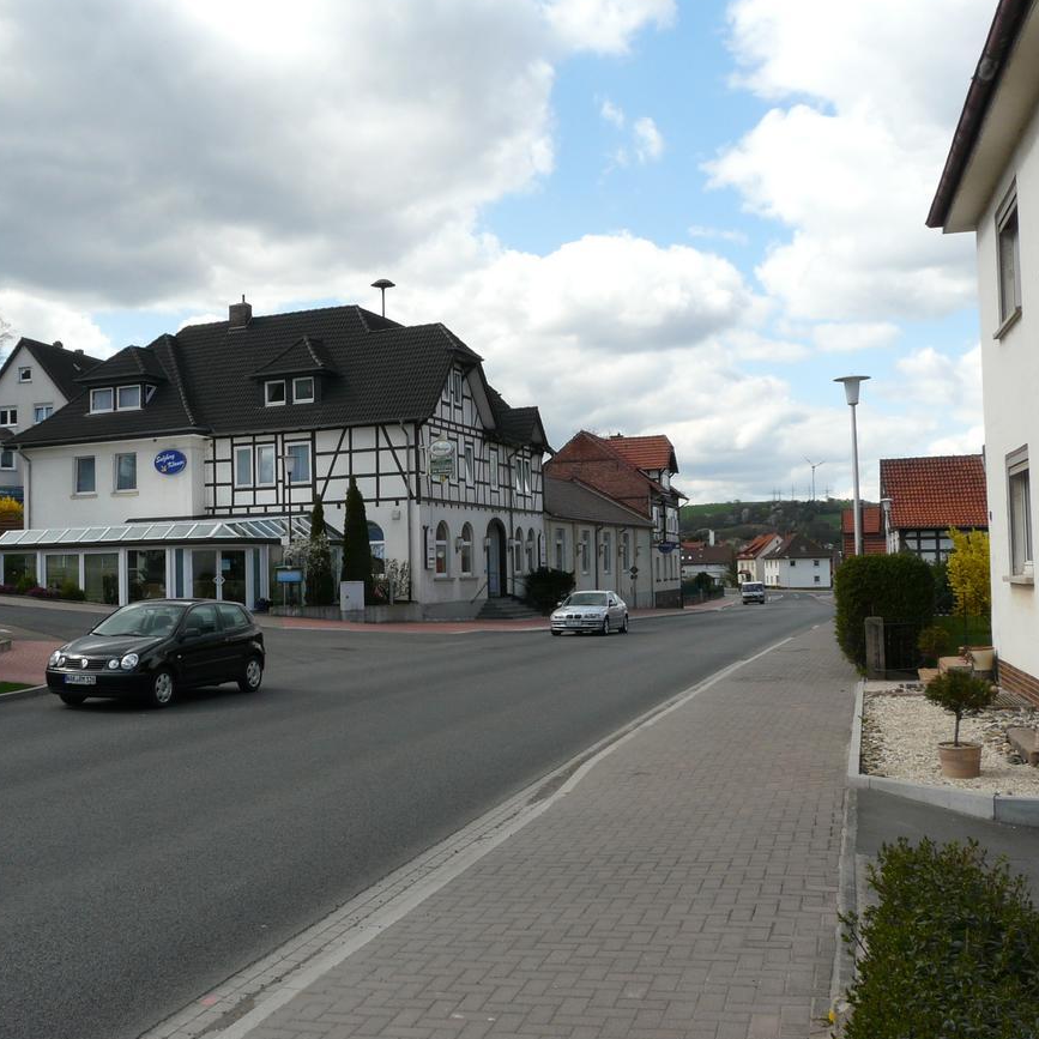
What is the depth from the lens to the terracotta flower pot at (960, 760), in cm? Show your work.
Opposite edges: (938, 756), (982, 756)
Actual size across the view ≈ 33.0 cm
Size in pixels = 982 − 938 = 44 px
Focal length ≈ 1210 px
Depth = focal length × actual size ÷ size in pixels = 1210 × 33.0 ÷ 44 = 907.5 cm
